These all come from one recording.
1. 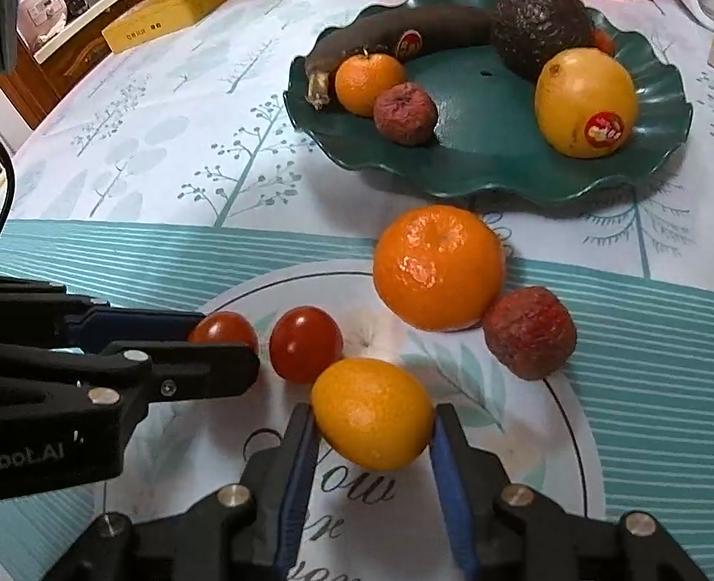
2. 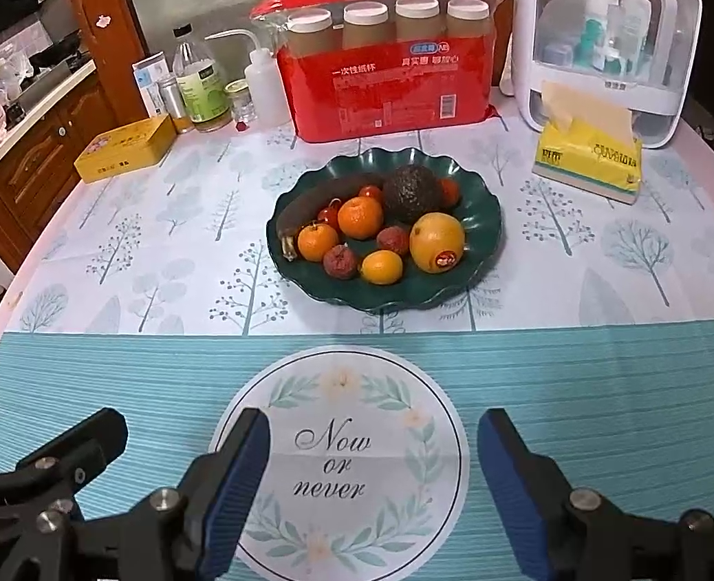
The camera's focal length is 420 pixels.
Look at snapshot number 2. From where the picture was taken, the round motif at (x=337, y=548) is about 25.2 centimeters away.
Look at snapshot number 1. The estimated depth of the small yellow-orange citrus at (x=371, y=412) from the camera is 10.0 centimeters.
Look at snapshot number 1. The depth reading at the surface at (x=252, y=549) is 6.5 centimeters.
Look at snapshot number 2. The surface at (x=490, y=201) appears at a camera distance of 41.7 centimeters.
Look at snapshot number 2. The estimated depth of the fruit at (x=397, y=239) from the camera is 38.7 centimeters.
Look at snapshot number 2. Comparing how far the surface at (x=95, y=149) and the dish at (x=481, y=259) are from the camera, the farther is the surface at (x=95, y=149).
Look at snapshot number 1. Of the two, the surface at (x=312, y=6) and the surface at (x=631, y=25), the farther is the surface at (x=312, y=6).
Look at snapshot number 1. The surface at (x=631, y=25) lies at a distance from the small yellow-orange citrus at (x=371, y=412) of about 38.7 centimeters.
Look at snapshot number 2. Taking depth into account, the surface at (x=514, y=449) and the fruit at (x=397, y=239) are 30.7 centimeters apart.
